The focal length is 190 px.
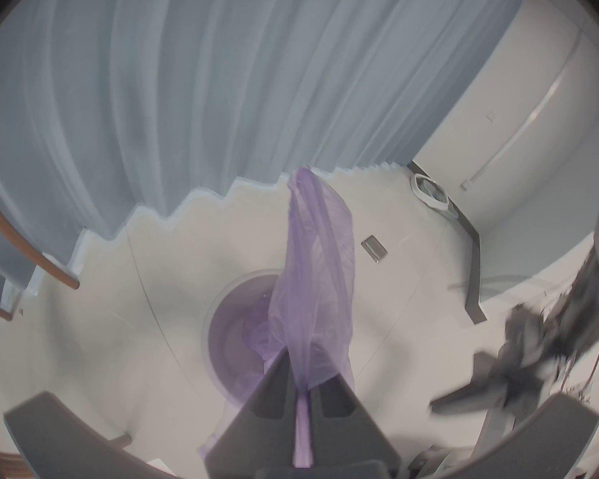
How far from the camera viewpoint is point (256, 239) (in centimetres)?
62.7

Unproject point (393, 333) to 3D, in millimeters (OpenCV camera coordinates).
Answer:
(346, 341, 593)

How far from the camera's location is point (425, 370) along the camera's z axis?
540 mm

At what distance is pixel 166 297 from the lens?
41.6 cm

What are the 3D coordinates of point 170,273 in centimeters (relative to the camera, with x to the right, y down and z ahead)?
(-36.5, 9.4, 45.5)

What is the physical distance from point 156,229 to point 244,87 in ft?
1.606

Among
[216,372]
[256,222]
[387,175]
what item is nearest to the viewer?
[216,372]

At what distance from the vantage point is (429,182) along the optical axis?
5.183 ft

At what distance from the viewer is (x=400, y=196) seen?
1.283 metres

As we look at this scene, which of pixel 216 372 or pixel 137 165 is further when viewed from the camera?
pixel 137 165

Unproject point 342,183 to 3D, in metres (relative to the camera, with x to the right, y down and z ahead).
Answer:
(0.250, -0.325, 1.047)

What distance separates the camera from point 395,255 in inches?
33.58

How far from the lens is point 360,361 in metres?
0.494

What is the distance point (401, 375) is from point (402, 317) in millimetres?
228

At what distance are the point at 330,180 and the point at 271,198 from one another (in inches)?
16.83

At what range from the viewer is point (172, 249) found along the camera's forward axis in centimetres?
49.6

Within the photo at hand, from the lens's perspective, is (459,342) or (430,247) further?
(430,247)

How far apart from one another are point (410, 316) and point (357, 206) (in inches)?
23.54

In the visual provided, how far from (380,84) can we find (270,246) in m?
0.839

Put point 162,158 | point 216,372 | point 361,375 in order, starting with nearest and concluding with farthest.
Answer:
1. point 216,372
2. point 162,158
3. point 361,375

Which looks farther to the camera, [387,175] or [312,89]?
[387,175]

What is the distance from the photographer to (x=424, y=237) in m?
1.081

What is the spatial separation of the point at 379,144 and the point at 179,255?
123.7cm
